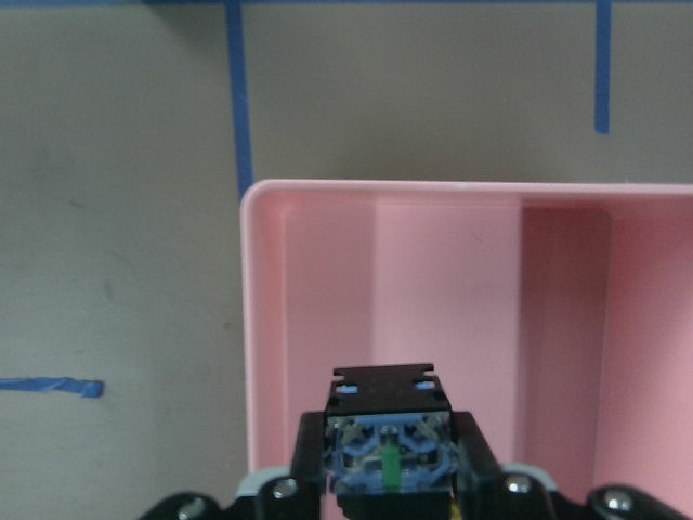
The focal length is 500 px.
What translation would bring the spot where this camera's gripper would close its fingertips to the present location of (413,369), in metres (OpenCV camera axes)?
(0.009, -0.022, 0.004)

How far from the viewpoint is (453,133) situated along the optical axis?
321 mm

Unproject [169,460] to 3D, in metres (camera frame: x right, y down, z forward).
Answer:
(-0.120, 0.134, 0.337)

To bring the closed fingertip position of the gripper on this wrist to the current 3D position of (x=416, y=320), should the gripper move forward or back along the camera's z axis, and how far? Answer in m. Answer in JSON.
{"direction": "forward", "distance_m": 0.171}

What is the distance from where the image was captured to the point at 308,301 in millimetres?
327

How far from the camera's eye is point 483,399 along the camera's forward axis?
1.115 feet

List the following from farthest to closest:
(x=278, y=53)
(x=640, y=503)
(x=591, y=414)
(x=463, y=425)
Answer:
(x=591, y=414) → (x=278, y=53) → (x=463, y=425) → (x=640, y=503)

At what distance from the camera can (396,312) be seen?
1.085 feet

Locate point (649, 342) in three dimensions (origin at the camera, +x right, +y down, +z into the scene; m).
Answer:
(0.181, 0.049, 0.301)

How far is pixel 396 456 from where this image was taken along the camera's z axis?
0.455 feet

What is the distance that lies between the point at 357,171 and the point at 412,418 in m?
0.21

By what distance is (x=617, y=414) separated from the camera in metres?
0.33

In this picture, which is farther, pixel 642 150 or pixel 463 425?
pixel 642 150

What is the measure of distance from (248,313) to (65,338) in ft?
0.55

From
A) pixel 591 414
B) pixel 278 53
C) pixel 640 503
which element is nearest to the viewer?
pixel 640 503

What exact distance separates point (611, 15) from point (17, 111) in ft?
1.23

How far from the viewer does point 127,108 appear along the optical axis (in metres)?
0.31

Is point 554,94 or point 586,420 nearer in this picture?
point 554,94

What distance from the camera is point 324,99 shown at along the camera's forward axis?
31.5 centimetres

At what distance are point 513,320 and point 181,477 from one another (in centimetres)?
24.7

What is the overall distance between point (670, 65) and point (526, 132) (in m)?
0.10

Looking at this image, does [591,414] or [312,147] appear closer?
[312,147]

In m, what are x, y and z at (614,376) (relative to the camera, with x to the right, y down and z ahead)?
(0.177, 0.076, 0.332)

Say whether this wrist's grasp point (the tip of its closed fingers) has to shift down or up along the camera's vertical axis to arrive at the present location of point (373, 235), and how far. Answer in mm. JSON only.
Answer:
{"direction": "up", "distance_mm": 75}

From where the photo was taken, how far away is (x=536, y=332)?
33.6 centimetres

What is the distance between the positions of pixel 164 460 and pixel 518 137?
0.32 m

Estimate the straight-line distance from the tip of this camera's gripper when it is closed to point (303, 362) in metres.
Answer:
0.18
